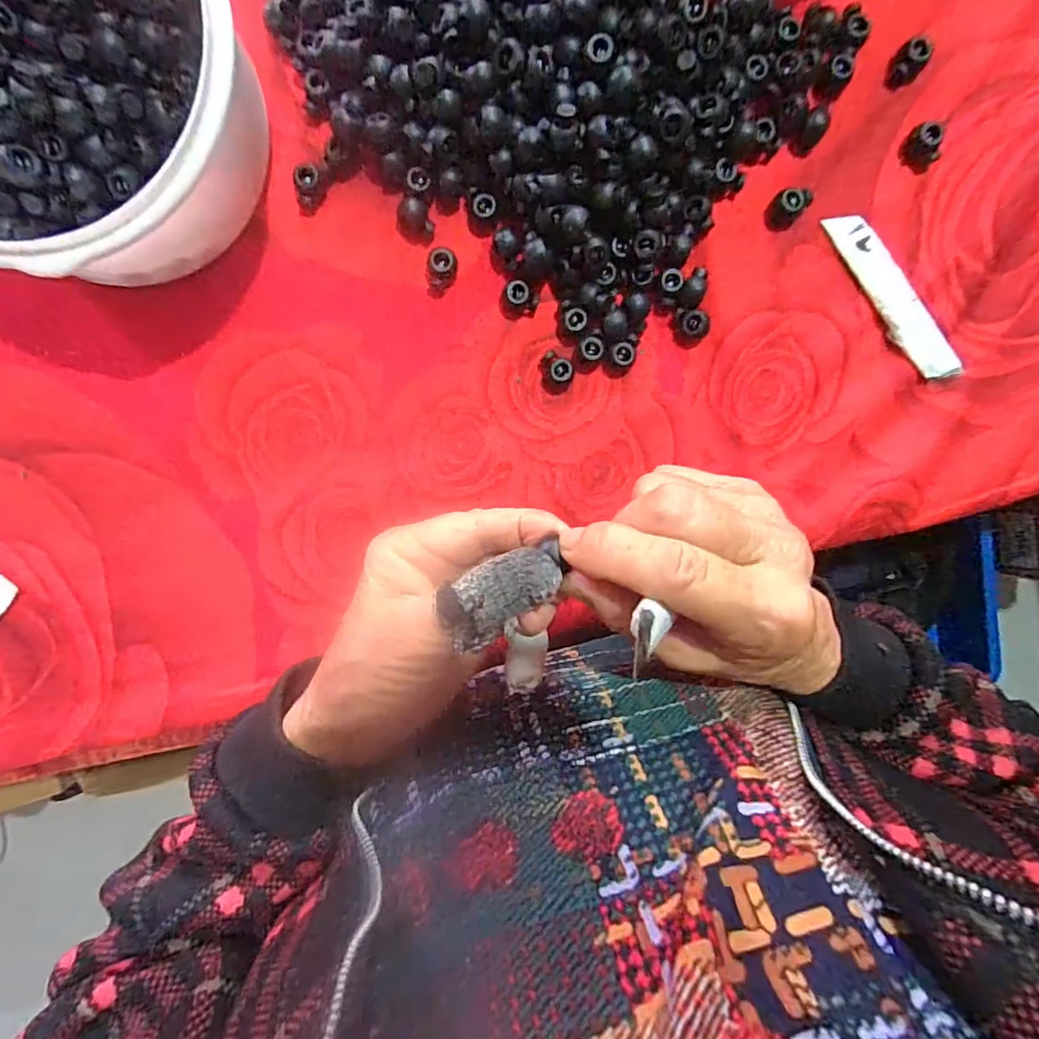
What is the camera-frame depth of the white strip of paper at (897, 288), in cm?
28.1
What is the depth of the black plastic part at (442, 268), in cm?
27.9
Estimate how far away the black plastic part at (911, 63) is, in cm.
26.9
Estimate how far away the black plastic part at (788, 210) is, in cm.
27.4
